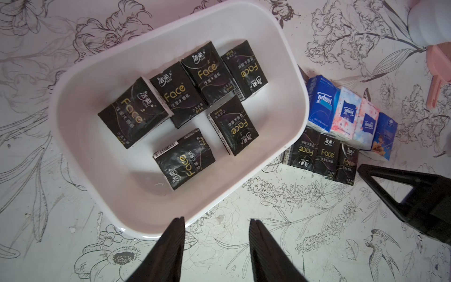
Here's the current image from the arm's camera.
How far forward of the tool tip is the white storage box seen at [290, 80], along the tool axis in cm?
14.4 cm
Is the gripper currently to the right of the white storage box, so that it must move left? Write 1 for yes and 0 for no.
0
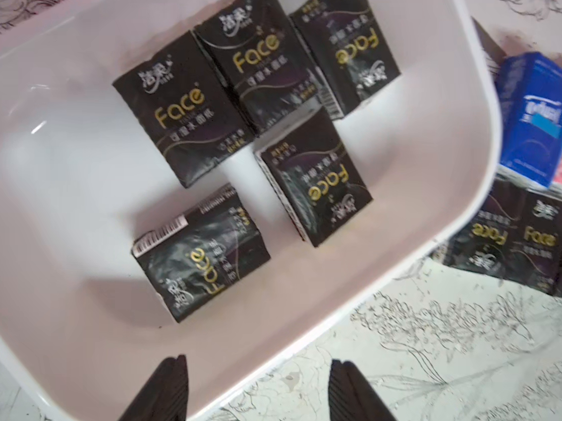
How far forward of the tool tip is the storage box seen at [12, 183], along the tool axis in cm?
9.9 cm
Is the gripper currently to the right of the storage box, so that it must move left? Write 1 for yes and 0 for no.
1
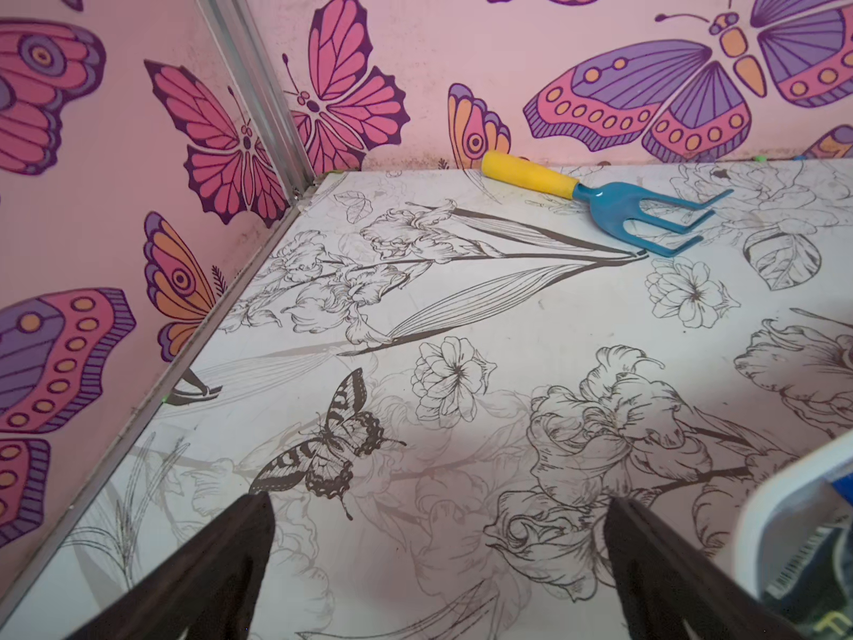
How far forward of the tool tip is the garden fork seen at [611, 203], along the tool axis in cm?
25.3 cm
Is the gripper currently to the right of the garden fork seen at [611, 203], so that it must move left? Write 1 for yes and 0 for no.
0
